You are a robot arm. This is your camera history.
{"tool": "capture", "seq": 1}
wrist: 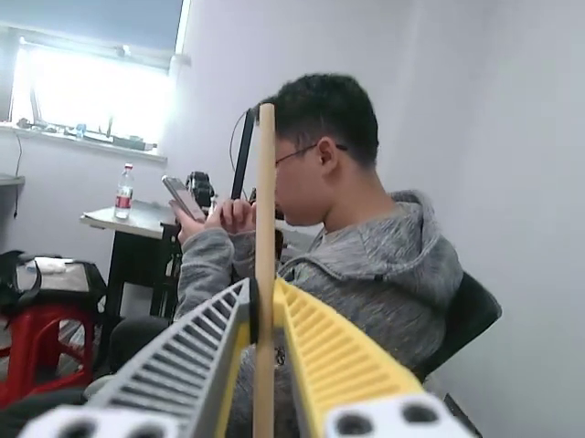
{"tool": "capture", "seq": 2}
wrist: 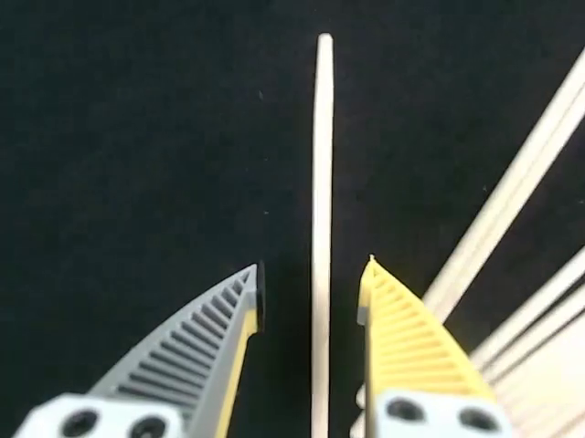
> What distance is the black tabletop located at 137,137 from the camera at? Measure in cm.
13 centimeters
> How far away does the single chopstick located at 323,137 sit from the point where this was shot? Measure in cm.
14 centimeters
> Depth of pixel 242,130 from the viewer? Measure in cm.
14 centimeters
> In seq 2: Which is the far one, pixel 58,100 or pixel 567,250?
pixel 567,250
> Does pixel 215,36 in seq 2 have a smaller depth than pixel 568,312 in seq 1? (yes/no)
yes
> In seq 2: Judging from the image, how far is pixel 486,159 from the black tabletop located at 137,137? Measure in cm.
12 centimeters
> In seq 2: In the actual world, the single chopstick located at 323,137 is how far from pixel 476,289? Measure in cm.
8 centimeters
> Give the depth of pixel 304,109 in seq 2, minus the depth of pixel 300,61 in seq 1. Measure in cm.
-178 centimeters
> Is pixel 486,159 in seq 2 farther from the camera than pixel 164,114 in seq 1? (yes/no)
no
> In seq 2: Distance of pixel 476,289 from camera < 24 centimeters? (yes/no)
yes
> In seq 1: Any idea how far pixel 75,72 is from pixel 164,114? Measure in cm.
45 centimeters
